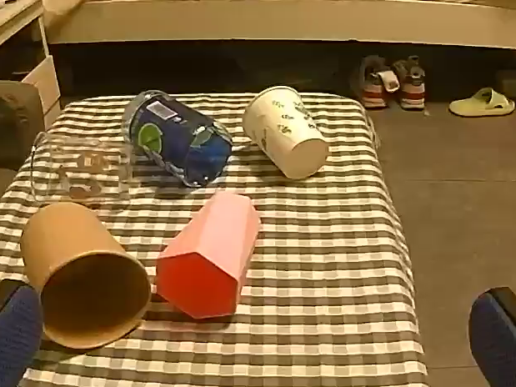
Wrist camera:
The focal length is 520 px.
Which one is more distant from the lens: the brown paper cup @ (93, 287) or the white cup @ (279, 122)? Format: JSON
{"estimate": "white cup"}
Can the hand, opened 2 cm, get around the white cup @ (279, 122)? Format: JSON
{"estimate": false}
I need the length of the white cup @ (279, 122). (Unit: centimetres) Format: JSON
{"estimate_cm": 9.9}
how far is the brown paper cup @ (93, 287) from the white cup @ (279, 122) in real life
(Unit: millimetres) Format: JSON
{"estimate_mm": 242}
